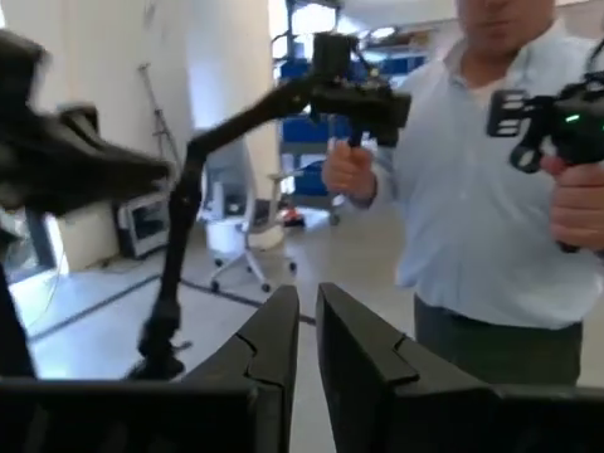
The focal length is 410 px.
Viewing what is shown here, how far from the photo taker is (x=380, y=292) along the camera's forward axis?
213.7 centimetres

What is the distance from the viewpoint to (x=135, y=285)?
2.279 m

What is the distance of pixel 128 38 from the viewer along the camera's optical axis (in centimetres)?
238.1

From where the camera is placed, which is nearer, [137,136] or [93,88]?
[93,88]

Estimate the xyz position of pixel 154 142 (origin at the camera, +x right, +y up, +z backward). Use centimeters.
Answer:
(-97.7, 55.2, -261.6)

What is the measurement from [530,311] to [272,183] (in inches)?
66.01

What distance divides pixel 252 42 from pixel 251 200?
84.5 centimetres

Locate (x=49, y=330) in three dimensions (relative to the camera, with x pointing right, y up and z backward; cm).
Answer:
(-122.1, -50.2, -186.2)

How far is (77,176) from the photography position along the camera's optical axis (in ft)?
0.860

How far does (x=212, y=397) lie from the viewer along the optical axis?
3.4 centimetres

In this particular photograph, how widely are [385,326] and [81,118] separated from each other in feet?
0.975

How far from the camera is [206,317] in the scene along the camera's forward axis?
1978mm

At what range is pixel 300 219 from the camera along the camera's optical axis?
295.7cm

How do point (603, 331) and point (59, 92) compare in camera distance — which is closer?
point (603, 331)

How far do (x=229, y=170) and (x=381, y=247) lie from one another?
1138mm

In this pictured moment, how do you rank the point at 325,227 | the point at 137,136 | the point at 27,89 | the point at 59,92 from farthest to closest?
1. the point at 325,227
2. the point at 137,136
3. the point at 59,92
4. the point at 27,89

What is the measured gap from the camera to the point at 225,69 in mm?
2163

